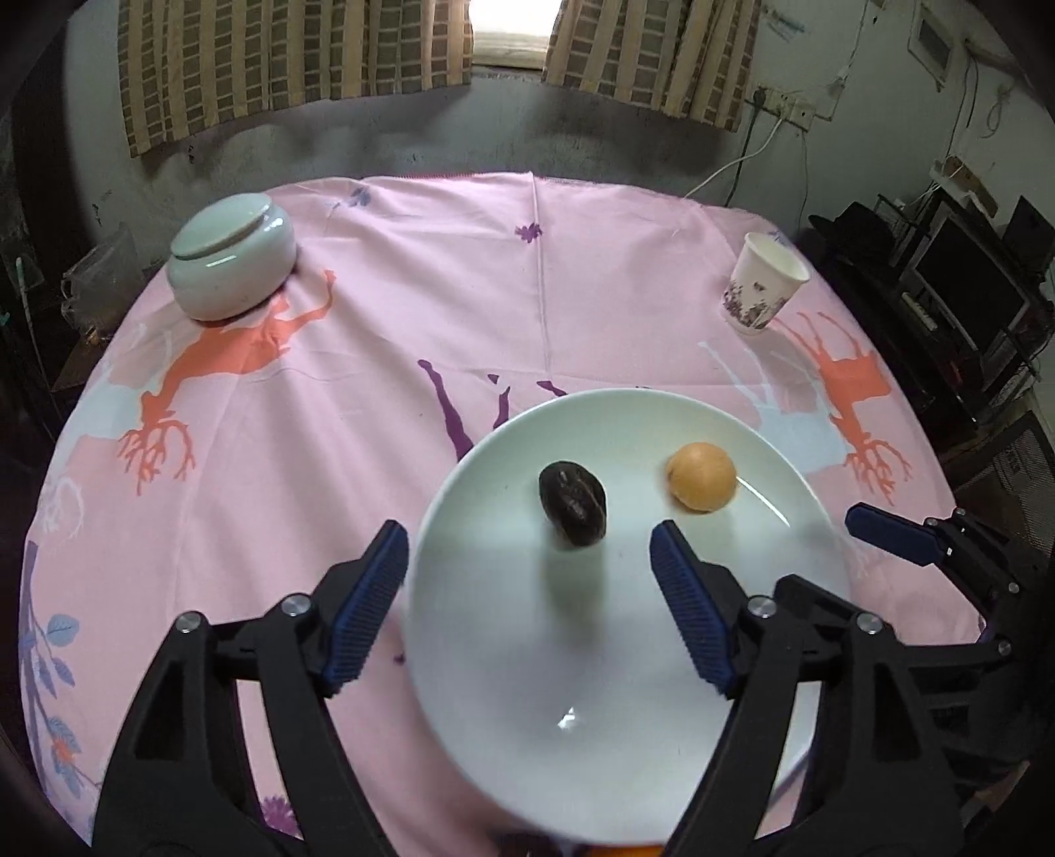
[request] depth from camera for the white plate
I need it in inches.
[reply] around 6.7 in
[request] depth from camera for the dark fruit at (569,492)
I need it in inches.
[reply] around 7.9 in
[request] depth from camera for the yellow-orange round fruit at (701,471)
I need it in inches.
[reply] around 8.4 in
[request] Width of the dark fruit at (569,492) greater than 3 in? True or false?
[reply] false
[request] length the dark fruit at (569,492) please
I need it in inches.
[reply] around 1.8 in
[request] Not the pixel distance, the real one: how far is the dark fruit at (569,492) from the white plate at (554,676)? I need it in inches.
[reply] around 3.8 in
